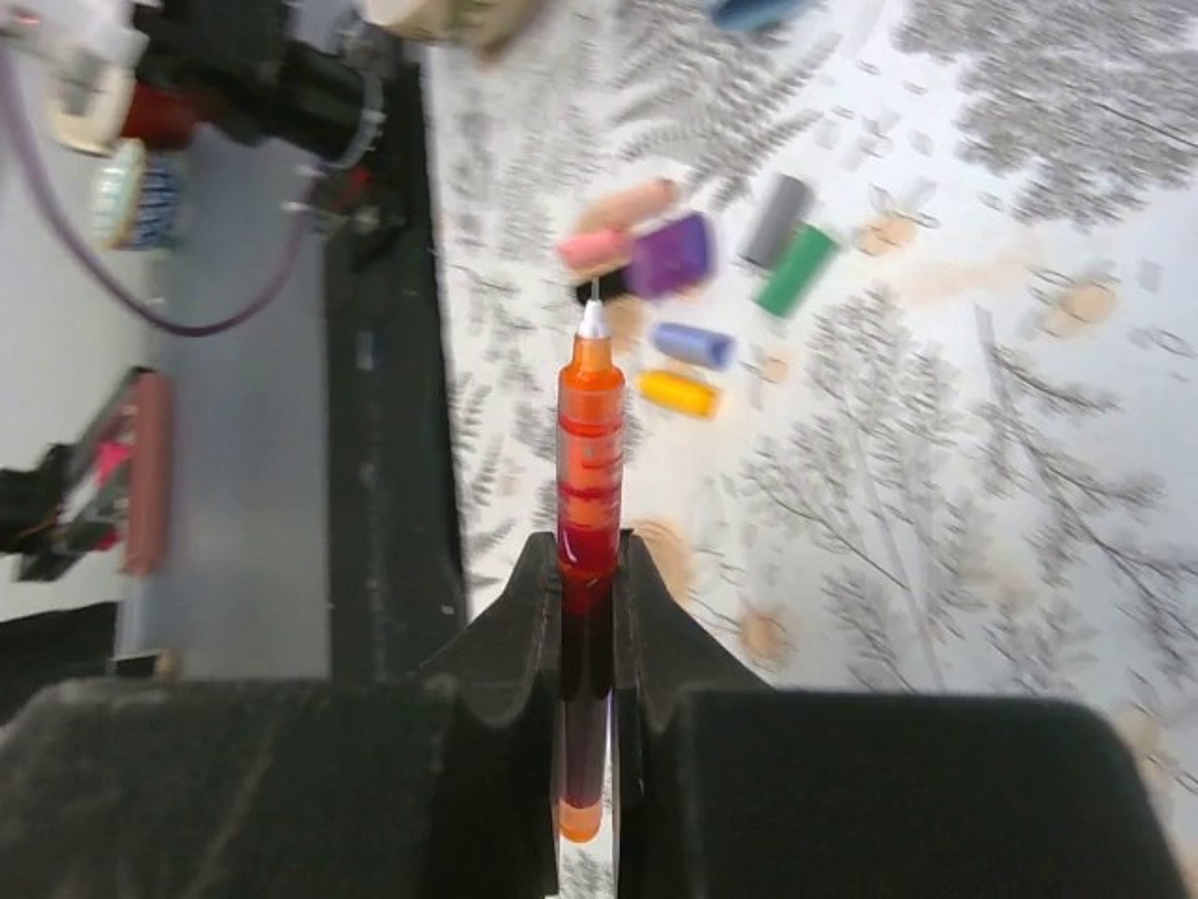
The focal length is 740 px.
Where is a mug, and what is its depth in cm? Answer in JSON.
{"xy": [139, 182], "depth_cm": 73.9}
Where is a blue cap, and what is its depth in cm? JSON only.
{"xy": [693, 345], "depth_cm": 26.9}
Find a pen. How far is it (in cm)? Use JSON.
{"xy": [588, 383], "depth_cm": 10.0}
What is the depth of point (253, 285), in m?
0.620
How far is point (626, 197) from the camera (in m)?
0.314
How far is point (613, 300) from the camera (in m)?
0.311
